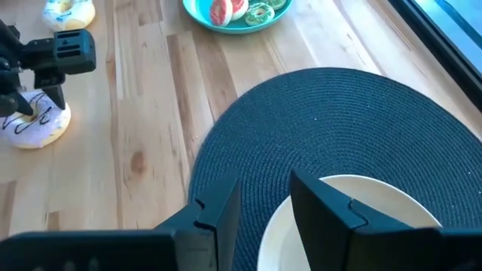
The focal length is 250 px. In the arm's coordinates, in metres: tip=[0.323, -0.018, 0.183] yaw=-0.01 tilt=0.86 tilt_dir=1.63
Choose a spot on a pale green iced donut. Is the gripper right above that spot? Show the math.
Pale green iced donut: pixel (260, 14)
Where the gripper would land: (268, 228)
Gap right in the image: about 0.001 m
Gap up in the image: about 0.343 m
Image right, in the arm's axes = (cos(yaw), sin(yaw)) = (cos(-0.01), sin(-0.01)) = (1.000, -0.010)
Image up, in the arm's axes = (-sin(yaw), cos(yaw)) = (0.010, 1.000)
Move = gap right * image right + gap up * image up = 0.001 * (1.000, -0.010) + 0.343 * (0.010, 1.000) = (0.004, 0.343) m
Goal = tip + move = (0.323, -0.018) + (0.004, 0.343) = (0.327, 0.325) m
Distance to move = sqrt(0.004^2 + 0.343^2) = 0.343 m
Lined up (within 0.02 m)? 0.343 >= 0.02, so no
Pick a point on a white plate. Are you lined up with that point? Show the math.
White plate: pixel (282, 257)
Where the gripper would land: (268, 228)
Gap right in the image: about 0.013 m
Gap up in the image: about -0.024 m
Image right, in the arm's axes = (cos(yaw), sin(yaw)) = (cos(-0.01), sin(-0.01)) = (1.000, -0.010)
Image up, in the arm's axes = (-sin(yaw), cos(yaw)) = (0.010, 1.000)
Move = gap right * image right + gap up * image up = 0.013 * (1.000, -0.010) + (-0.024) * (0.010, 1.000) = (0.013, -0.024) m
Goal = tip + move = (0.323, -0.018) + (0.013, -0.024) = (0.336, -0.042) m
Distance to move = sqrt(0.013^2 + (-0.024)^2) = 0.027 m
Lined up (within 0.02 m)? 0.027 >= 0.02, so no
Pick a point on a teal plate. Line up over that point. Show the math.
Teal plate: pixel (228, 29)
Where the gripper would land: (268, 228)
Gap right in the image: about -0.051 m
Gap up in the image: about 0.304 m
Image right, in the arm's axes = (cos(yaw), sin(yaw)) = (cos(-0.01), sin(-0.01)) = (1.000, -0.010)
Image up, in the arm's axes = (-sin(yaw), cos(yaw)) = (0.010, 1.000)
Move = gap right * image right + gap up * image up = -0.051 * (1.000, -0.010) + 0.304 * (0.010, 1.000) = (-0.048, 0.305) m
Goal = tip + move = (0.323, -0.018) + (-0.048, 0.305) = (0.275, 0.287) m
Distance to move = sqrt((-0.048)^2 + 0.305^2) = 0.309 m
Lined up before moving (within 0.02 m)? 0.309 >= 0.02, so no
